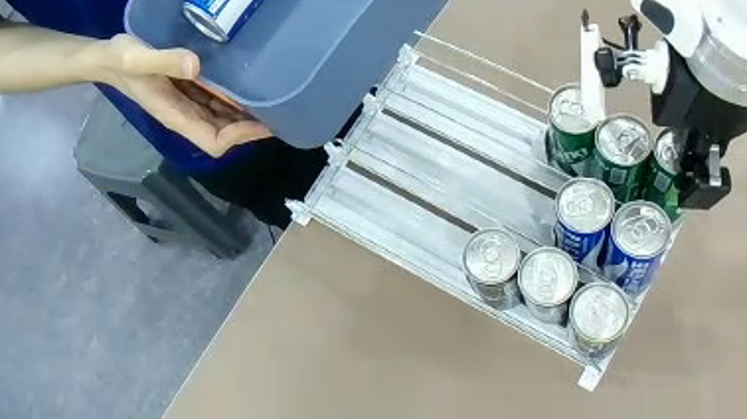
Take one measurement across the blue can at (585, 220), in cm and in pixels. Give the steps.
Actual size ≈ 4.6 cm
Opposite edges: (557, 212), (608, 227)
Size in the image = √((608 − 557)² + (227 − 212)²) = 53 px
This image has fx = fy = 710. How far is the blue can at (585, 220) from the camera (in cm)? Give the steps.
Distance from the camera = focal length × actual size / size in the image = 710 × 4.6 / 53 = 61.6 cm
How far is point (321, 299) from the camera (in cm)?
76.2
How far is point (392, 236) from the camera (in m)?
0.766
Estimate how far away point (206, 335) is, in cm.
171.2
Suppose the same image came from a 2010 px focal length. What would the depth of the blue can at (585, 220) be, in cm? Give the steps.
Distance from the camera = focal length × actual size / size in the image = 2010 × 4.6 / 53 = 174.5 cm
